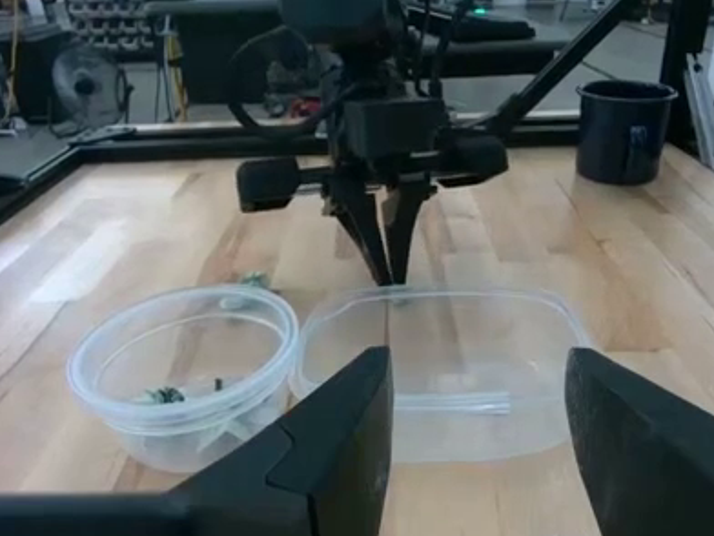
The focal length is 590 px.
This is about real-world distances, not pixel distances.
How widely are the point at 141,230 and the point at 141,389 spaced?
0.27 m

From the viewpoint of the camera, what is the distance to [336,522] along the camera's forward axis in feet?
0.22

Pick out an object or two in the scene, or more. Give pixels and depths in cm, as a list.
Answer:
- round bin [188,365]: 41.8 cm
- rectangular container [450,365]: 39.2 cm

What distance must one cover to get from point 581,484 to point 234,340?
25.4cm

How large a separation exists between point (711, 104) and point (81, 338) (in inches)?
29.39

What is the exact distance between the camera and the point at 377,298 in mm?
461

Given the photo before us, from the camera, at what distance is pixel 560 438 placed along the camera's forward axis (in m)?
0.33

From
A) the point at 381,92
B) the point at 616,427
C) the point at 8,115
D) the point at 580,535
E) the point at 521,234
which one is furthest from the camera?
the point at 8,115

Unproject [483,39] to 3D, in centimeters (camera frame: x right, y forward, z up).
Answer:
(24.8, 112.5, 44.5)

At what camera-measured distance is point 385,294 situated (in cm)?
46.2

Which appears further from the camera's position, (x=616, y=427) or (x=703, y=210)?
(x=703, y=210)

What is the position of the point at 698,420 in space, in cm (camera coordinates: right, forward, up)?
(4.4, 7.1, -2.0)

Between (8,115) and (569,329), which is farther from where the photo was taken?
(8,115)

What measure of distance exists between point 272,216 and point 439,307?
0.25m

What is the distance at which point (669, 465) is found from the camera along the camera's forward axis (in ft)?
0.21

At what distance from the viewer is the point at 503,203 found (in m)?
0.62

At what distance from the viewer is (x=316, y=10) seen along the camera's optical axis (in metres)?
0.34

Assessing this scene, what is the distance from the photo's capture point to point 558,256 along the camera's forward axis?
513mm
